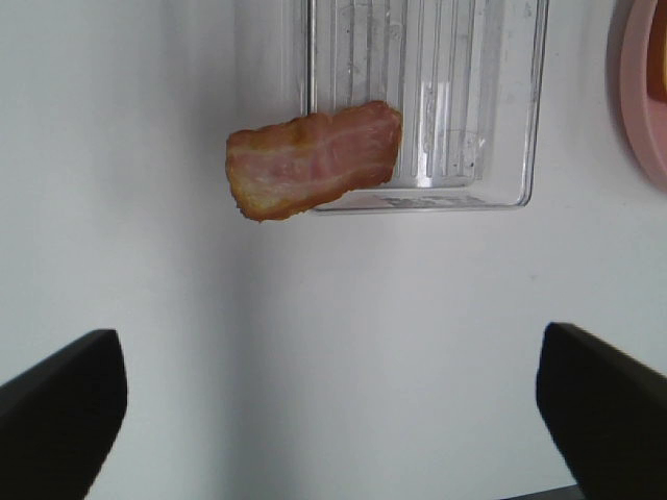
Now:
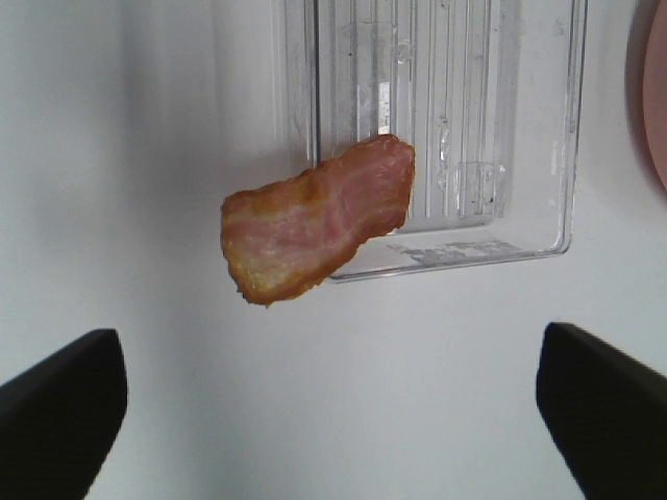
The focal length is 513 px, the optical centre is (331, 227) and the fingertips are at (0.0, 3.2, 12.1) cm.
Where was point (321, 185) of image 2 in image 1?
[309, 132]
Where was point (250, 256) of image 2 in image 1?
[248, 181]
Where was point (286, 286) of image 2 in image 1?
[276, 209]
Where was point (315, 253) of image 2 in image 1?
[302, 186]
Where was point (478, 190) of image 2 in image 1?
[460, 154]
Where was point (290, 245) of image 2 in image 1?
[281, 176]
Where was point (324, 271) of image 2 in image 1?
[310, 202]
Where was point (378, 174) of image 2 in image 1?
[369, 135]
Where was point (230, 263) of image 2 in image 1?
[232, 185]
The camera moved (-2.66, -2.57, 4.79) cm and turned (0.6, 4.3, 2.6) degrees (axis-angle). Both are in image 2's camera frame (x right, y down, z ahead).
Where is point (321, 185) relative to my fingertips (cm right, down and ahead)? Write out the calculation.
Match in image 1: (309, 132)
Lens distortion: small
With the camera's turn undone = (309, 132) rotated by (-0.6, -4.3, -2.6) degrees = (266, 139)
Parallax in x = 266 - 321 = -55 px
Pixels from centre = 266 - 331 = -65 px
Depth = (focal length * move right - pixels from centre * move ahead) / parallax = (513 * (-2.66) - (-65) * 4.79) / (-55) = (-1364.58 - (-311.35)) / (-55) = -1053.23 / (-55) = 19.1 cm
Right of the camera = (x - centre x) * depth / focal length = (321 - 331) * 19.1 / 513 = -0.4 cm
Down from the camera = (y - centre y) * depth / focal length = (185 - 227) * 19.1 / 513 = -1.6 cm
From the fingertips = (right, down, depth) - fingertips = (-0.4, -1.6, 19.1) - (0.0, 3.2, 12.1) = (-0.4, -4.8, 7.0) cm
Between the fingers? no
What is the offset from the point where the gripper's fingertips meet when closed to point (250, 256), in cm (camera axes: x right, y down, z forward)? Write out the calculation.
Match in image 1: (248, 181)
Lens distortion: small
With the camera's turn undone = (248, 181) rotated by (-0.6, -4.3, -2.6) degrees = (206, 190)
Parallax in y = 190 - 256 = -66 px
Pixels from centre = 190 - 227 = -37 px
Depth = (focal length * move down - pixels from centre * move ahead) / parallax = (513 * (-2.57) - (-37) * 4.79) / (-66) = (-1318.41 - (-177.23)) / (-66) = -1141.18 / (-66) = 17.3 cm
Right of the camera = (x - centre x) * depth / focal length = (250 - 331) * 17.3 / 513 = -2.7 cm
Down from the camera = (y - centre y) * depth / focal length = (256 - 227) * 17.3 / 513 = 1.0 cm
From the fingertips = (right, down, depth) - fingertips = (-2.7, 1.0, 17.3) - (0.0, 3.2, 12.1) = (-2.7, -2.2, 5.2) cm
Between the fingers? no
